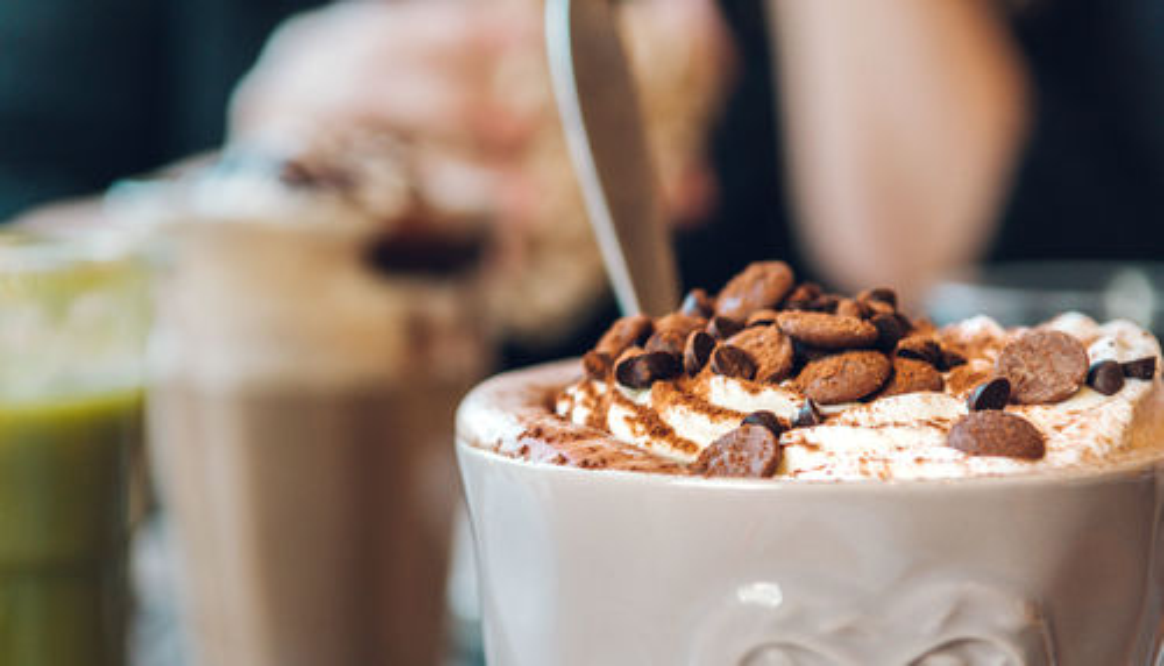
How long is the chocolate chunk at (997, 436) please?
0.013 metres
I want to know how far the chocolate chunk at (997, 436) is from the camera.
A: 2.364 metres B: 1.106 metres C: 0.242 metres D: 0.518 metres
C
